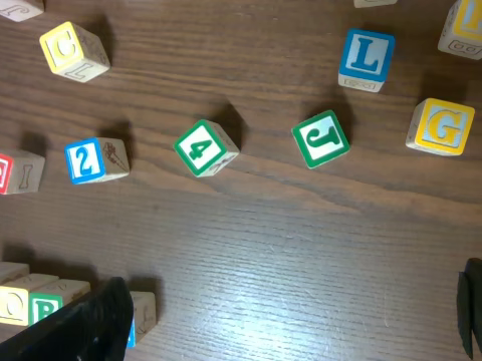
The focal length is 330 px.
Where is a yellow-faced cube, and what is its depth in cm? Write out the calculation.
Position in the image: (442, 119)
Edge pixels: (433, 152), (446, 102)
Span in the image = sqrt((446 - 433)**2 + (152 - 102)**2) = 52 px
True span ~ 3.3 cm
Depth = focal length * true span / span in the image = 330 * 3.3 / 52 = 20.9 cm
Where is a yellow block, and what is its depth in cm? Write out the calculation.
Position in the image: (62, 49)
Edge pixels: (53, 29), (71, 64)
Span in the image = sqrt((71 - 53)**2 + (64 - 29)**2) = 39 px
True span ~ 2.9 cm
Depth = focal length * true span / span in the image = 330 * 2.9 / 39 = 24.5 cm
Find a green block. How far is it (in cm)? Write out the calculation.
Position in the image: (319, 135)
Edge pixels: (311, 118), (331, 161)
Span in the image = sqrt((331 - 311)**2 + (161 - 118)**2) = 47 px
True span ~ 3.1 cm
Depth = focal length * true span / span in the image = 330 * 3.1 / 47 = 21.8 cm
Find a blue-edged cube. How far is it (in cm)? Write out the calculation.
Position in the image: (366, 61)
Edge pixels: (343, 55), (389, 66)
Span in the image = sqrt((389 - 343)**2 + (66 - 55)**2) = 47 px
True span ~ 3.0 cm
Depth = focal length * true span / span in the image = 330 * 3.0 / 47 = 21.1 cm
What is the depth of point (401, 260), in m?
0.242
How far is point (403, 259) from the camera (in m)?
0.241
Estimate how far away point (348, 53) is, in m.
0.212
